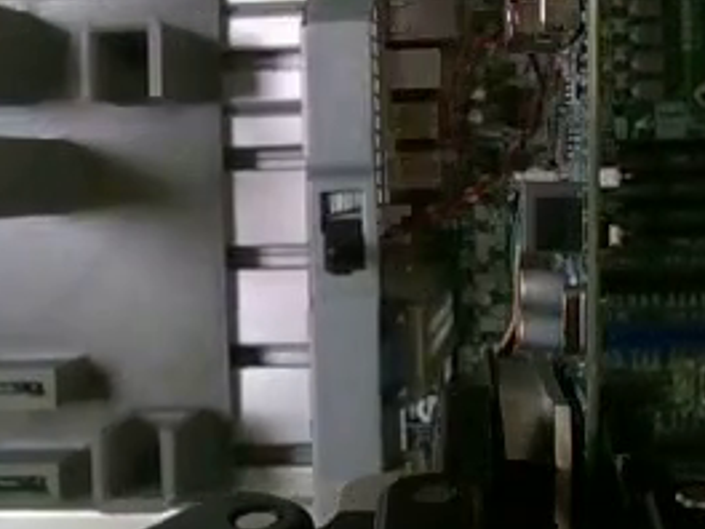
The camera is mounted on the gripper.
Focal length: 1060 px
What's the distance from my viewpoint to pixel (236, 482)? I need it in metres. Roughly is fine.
Looks like 0.44 metres.
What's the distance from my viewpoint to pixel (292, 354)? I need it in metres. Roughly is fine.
Looks like 0.43 metres.
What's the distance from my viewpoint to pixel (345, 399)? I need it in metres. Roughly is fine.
Looks like 0.25 metres.
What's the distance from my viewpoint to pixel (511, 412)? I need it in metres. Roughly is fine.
Looks like 0.15 metres.
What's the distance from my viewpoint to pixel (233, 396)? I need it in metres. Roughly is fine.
Looks like 0.44 metres.
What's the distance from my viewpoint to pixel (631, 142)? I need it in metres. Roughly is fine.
Looks like 0.38 metres.
